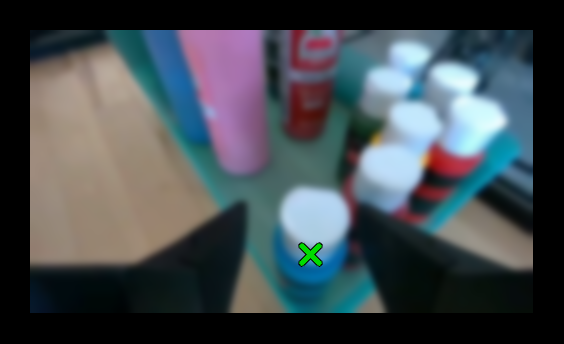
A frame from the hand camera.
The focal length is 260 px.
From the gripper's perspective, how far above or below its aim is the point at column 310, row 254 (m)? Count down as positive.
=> 0.009
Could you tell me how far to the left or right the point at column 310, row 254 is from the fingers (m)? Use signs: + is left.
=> -0.001
